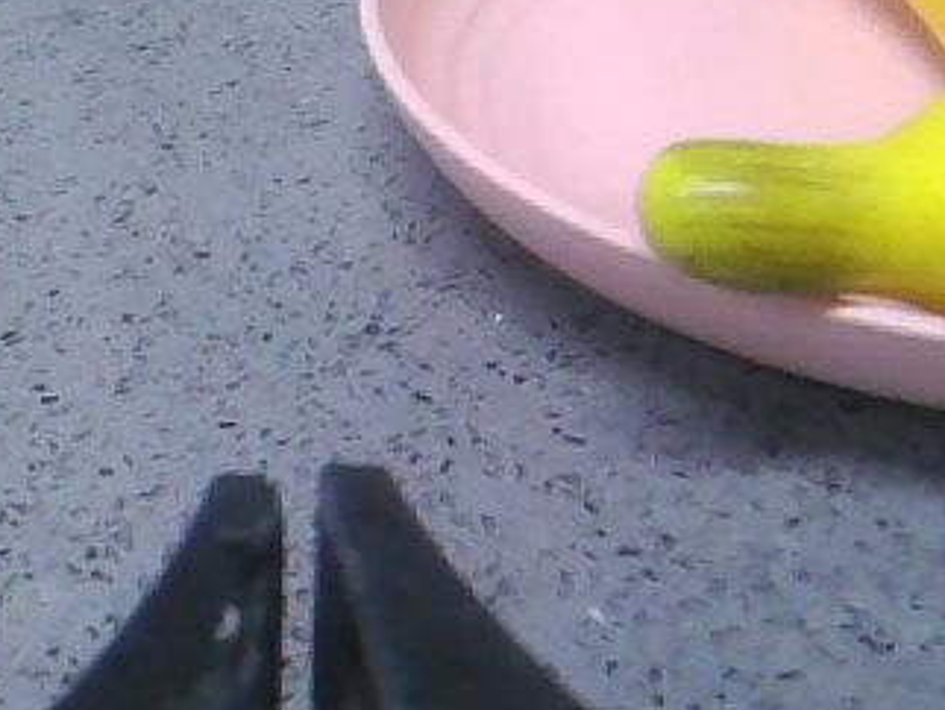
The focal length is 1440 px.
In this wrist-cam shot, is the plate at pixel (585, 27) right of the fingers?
yep
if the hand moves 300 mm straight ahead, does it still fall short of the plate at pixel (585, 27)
nope
